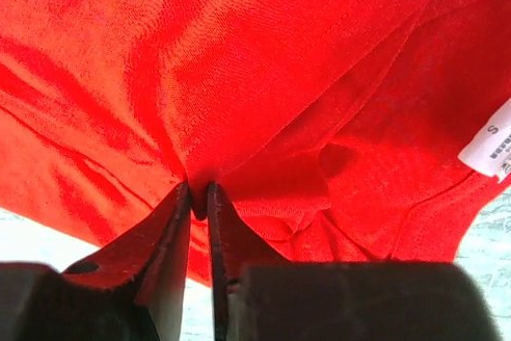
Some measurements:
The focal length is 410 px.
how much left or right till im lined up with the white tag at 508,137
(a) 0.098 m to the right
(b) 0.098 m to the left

a

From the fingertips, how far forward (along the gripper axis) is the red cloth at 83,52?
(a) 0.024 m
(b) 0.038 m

b

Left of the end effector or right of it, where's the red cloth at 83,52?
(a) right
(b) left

b

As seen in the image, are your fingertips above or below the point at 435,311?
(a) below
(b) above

b

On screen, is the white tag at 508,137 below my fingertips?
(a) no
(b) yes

a

